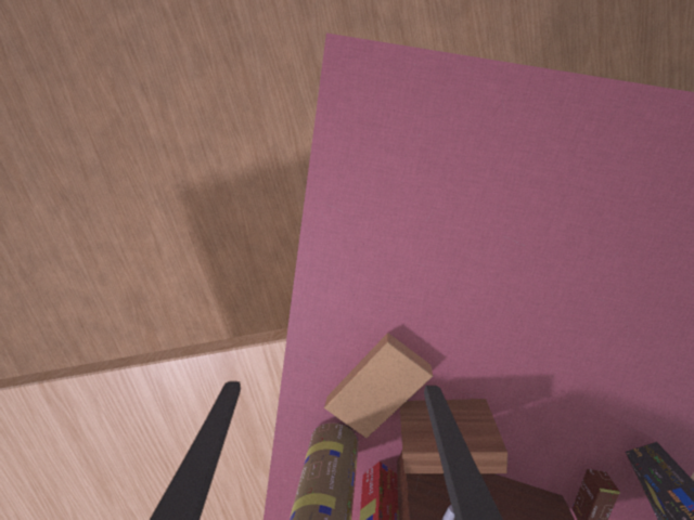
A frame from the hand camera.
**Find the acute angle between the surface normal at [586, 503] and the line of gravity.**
90°

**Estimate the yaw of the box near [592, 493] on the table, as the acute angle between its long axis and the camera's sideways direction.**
85°

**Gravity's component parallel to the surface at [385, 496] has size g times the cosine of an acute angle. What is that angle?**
0°

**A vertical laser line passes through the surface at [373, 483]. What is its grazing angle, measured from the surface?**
0°

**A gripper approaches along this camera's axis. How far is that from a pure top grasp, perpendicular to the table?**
18°

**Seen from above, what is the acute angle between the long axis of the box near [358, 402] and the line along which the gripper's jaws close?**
55°

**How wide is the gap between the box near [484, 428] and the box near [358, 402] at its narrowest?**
0.2 inches

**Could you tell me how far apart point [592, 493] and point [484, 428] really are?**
6.0 inches

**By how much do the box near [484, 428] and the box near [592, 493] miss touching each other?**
4.8 inches

